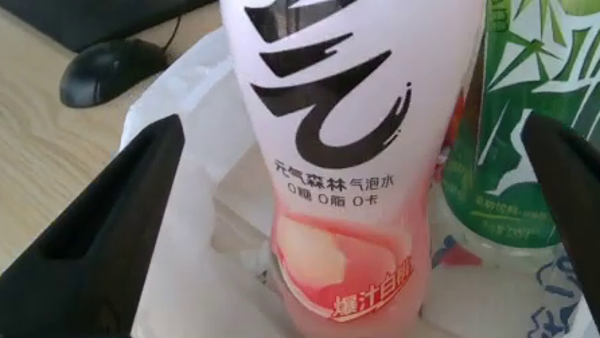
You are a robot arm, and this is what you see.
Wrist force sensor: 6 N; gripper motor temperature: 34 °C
[request] What's the z-distance of the surface at (581,105) from the camera? No need to be exact. Don't use digits.
[reply] Six inches
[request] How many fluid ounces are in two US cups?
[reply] 16 fluid ounces
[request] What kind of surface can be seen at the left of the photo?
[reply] There is a light wood-coloured tabletop at the left.
[request] From where this photo was taken, how far away is the green-label bottle at (569,78)? No need to be exact. Don't use digits.
[reply] Six inches
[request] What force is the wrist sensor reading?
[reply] The wrist force sensor is reading 6 N.
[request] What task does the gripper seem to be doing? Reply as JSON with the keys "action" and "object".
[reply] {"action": "reaching to grasp", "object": "pink and white drink bottle"}
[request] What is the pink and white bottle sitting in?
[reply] The pink and white bottle is sitting in a white plastic bag.
[request] how about the surface at (599,38), is it farther than 3.4 inches from the camera
[reply] Yes
[request] Please tell me the depth of the surface at (347,7) as seen from the camera. No need to be exact. Don't use digits.
[reply] Three inches
